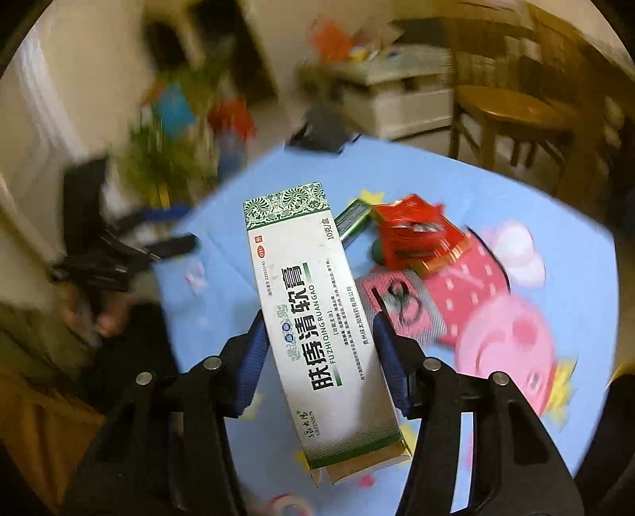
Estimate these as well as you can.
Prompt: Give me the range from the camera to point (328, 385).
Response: Looks like 3.7 inches.

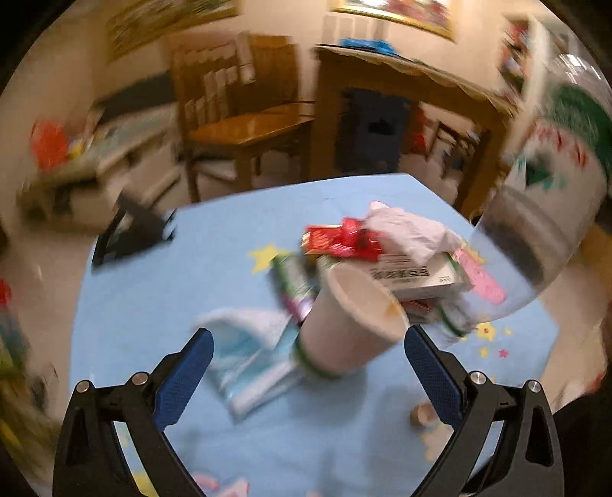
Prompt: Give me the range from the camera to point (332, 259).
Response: Looks like 8.2 inches.

